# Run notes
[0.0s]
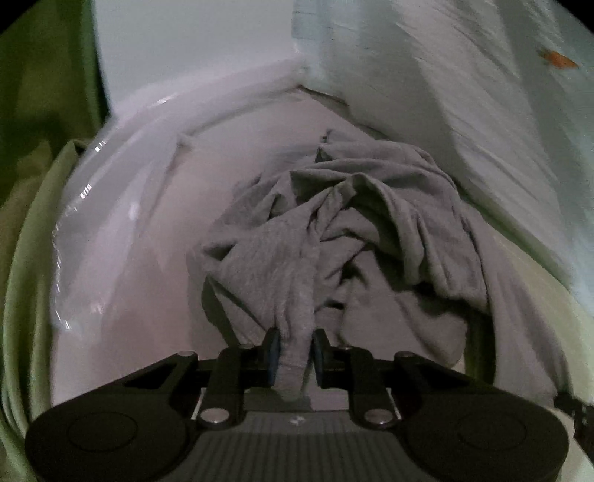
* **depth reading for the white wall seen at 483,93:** 0.291 meters
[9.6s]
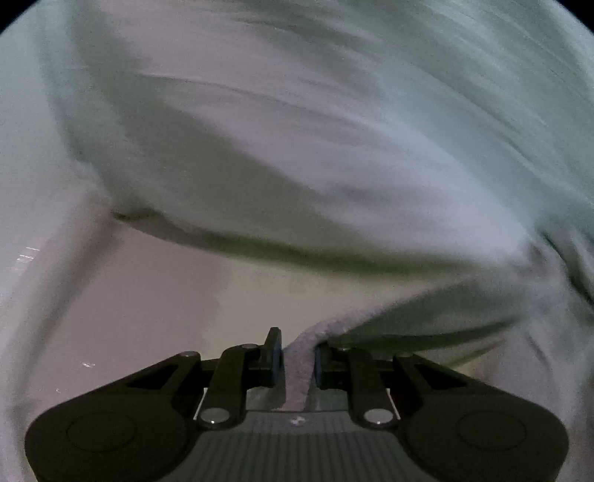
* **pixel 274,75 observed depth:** 0.224 meters
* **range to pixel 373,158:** 0.266 meters
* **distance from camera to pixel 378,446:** 0.047 meters
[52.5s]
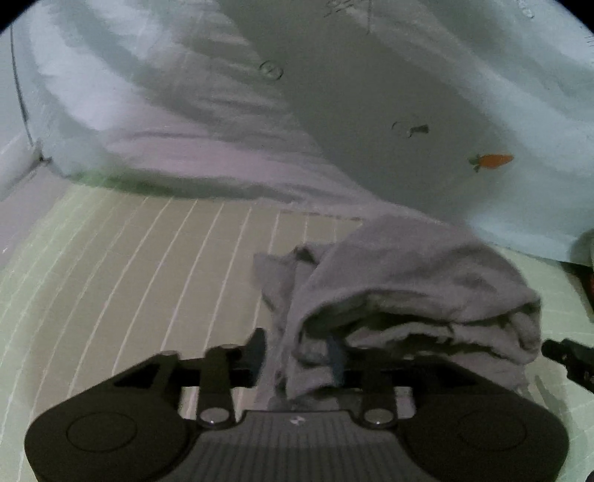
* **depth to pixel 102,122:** 0.276 meters
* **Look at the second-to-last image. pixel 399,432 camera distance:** 0.053 meters
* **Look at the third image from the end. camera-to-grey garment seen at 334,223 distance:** 0.219 meters
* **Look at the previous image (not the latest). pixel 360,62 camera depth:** 0.223 meters
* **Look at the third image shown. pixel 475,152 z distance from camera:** 0.319 meters
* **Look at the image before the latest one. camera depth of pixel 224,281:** 0.301 meters
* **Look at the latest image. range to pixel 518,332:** 0.210 meters
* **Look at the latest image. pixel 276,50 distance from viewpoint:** 0.262 meters
